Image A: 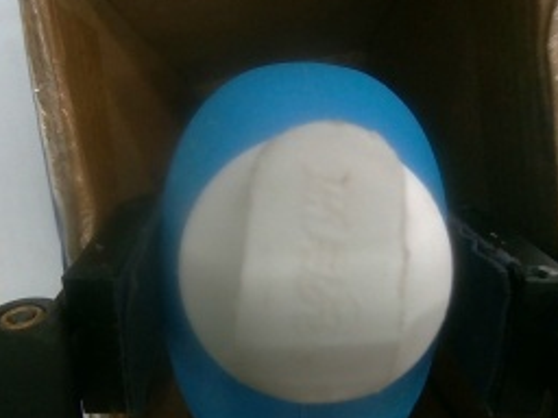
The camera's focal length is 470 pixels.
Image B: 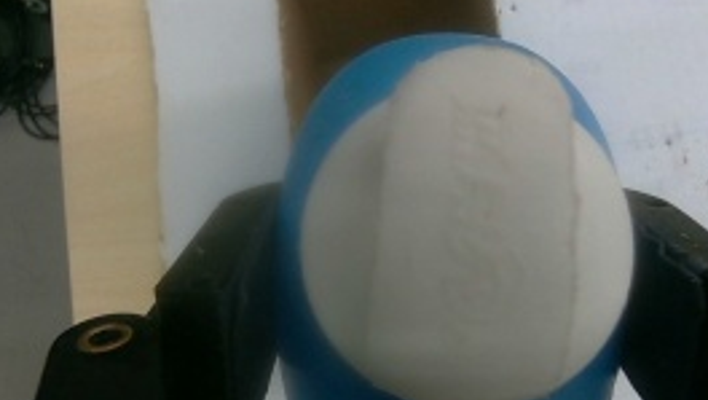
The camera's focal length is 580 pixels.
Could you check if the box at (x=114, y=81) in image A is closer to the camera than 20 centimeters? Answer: yes
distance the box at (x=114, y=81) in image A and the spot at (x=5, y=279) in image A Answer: 19.8 centimeters
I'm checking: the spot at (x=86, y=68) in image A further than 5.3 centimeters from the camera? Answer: yes
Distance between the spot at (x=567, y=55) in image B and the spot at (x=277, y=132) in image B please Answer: 22.2 centimeters
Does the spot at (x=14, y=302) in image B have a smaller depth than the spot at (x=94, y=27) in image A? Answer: no
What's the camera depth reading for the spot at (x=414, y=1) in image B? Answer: 35.4 centimeters
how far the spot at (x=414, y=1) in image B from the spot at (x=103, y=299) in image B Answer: 31.4 centimeters
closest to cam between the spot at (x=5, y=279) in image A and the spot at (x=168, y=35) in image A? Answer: the spot at (x=168, y=35) in image A
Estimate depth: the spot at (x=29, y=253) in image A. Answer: 26.1 centimeters
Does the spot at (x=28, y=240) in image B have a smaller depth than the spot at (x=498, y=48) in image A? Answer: no
